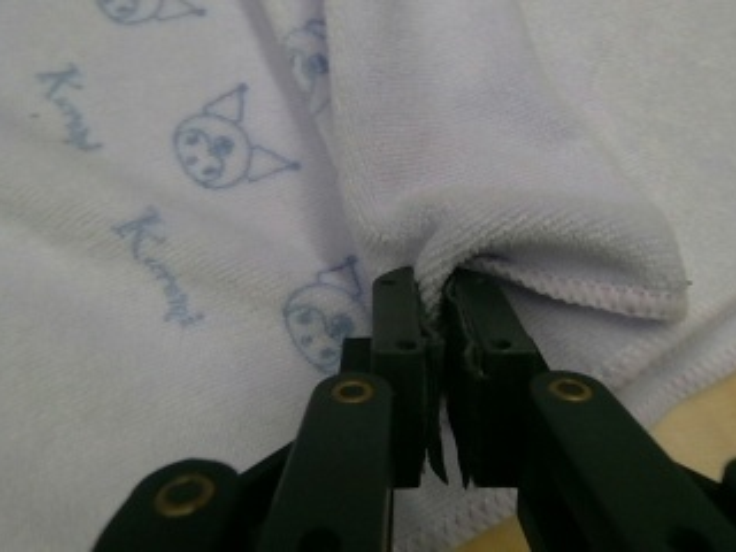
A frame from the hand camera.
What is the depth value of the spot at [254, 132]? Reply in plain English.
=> 0.144 m, roughly.
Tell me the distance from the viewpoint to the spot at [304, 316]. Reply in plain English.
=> 0.111 m or so.
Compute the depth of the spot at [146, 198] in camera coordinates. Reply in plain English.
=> Its depth is about 0.130 m.
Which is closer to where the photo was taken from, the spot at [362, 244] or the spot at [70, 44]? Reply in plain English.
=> It's the spot at [362, 244].
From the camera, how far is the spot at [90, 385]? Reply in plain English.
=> I'd say 0.103 m.
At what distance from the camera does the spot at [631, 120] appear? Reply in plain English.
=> Its depth is about 0.160 m.
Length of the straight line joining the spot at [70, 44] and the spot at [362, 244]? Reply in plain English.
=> About 0.128 m, straight-line.
